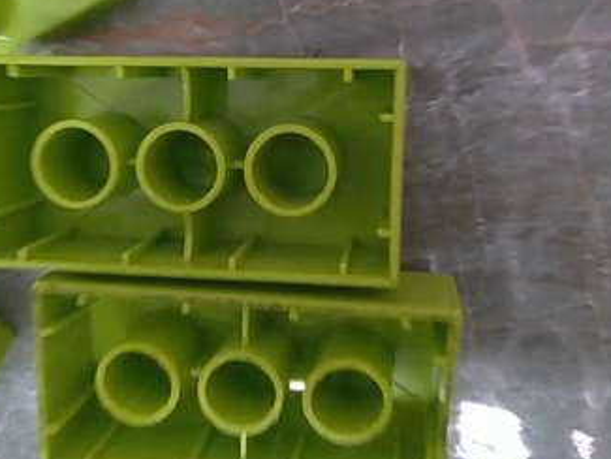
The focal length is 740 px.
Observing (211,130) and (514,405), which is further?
(514,405)

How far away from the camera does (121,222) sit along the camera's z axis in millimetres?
123

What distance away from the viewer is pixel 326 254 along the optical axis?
114 mm

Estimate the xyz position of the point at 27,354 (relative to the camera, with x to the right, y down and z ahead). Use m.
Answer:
(-0.052, 0.023, 0.140)

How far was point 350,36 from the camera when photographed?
120 mm

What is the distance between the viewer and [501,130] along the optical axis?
0.394ft

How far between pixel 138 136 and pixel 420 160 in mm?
46

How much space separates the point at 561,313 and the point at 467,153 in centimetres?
3.2

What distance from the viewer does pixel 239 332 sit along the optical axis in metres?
0.118

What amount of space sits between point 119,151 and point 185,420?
47mm

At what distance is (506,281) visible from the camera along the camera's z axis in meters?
0.125

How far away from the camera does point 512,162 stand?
121 mm

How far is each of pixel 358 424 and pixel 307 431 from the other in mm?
12

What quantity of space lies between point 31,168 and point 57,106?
0.011 meters

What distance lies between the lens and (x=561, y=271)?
0.124 m

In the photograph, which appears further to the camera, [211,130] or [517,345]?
[517,345]

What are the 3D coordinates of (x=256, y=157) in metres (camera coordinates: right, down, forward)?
(-0.007, -0.010, 0.105)

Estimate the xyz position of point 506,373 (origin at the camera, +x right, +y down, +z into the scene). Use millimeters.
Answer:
(35, 25, 129)

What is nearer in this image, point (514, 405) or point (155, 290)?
point (155, 290)

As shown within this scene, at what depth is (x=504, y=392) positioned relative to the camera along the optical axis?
12.9 centimetres

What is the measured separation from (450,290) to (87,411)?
0.064 m
